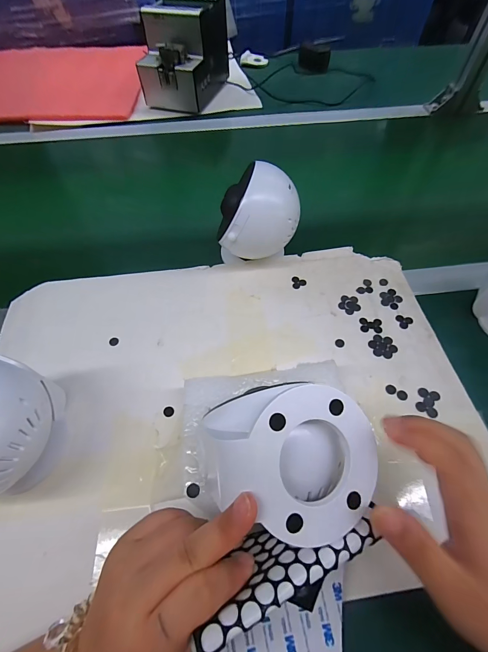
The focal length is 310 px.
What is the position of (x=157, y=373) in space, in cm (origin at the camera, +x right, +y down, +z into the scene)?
(-9.3, 5.0, 33.1)

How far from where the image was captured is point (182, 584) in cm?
14.8

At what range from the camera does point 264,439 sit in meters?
0.172

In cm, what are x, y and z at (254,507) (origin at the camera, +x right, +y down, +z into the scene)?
(0.5, 9.3, 16.0)

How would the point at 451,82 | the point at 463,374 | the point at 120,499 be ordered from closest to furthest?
1. the point at 120,499
2. the point at 463,374
3. the point at 451,82

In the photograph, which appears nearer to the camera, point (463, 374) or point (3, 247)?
point (463, 374)

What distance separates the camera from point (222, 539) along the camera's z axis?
0.157 meters

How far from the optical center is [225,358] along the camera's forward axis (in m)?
0.335

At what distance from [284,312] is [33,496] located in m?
0.301

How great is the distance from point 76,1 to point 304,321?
3.390 ft

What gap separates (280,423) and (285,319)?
0.651 ft

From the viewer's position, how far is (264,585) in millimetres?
158

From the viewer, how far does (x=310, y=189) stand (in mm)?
1206

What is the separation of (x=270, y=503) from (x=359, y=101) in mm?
860

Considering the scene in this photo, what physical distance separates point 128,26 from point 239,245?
91.6 cm

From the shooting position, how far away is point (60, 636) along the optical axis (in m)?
0.179

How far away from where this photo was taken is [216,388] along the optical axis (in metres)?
0.284

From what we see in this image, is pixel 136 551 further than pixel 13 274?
No

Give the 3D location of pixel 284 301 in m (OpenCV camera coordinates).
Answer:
(0.050, -0.031, 0.380)

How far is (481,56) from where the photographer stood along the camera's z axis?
565 millimetres

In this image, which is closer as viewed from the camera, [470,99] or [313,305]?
[313,305]

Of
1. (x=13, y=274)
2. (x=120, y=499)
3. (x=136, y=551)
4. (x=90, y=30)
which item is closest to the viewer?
(x=136, y=551)

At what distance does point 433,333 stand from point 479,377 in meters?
0.062
